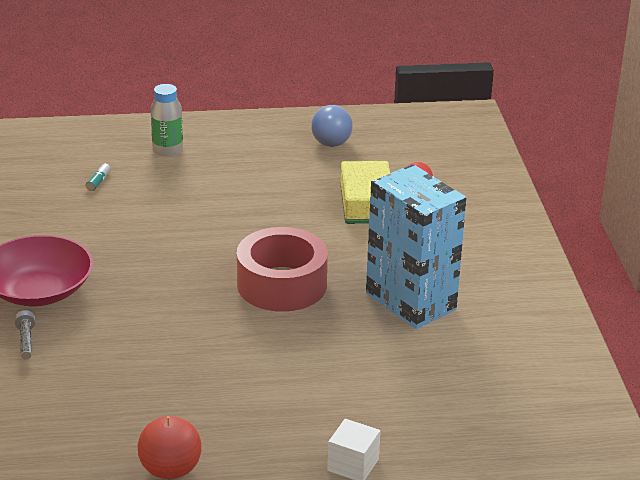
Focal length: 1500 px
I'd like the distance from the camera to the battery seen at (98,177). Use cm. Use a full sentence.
The range from the camera to the battery seen at (98,177) is 198 cm.
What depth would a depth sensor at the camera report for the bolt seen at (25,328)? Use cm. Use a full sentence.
The bolt seen at (25,328) is at a depth of 169 cm.
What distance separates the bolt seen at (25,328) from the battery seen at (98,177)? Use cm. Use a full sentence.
The segment joining the bolt seen at (25,328) and the battery seen at (98,177) has a length of 34 cm.
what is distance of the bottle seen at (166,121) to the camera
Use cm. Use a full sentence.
Looking through the camera, the bottle seen at (166,121) is about 202 cm away.
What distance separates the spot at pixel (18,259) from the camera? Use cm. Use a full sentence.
Relative to the camera, the spot at pixel (18,259) sits at a depth of 181 cm.
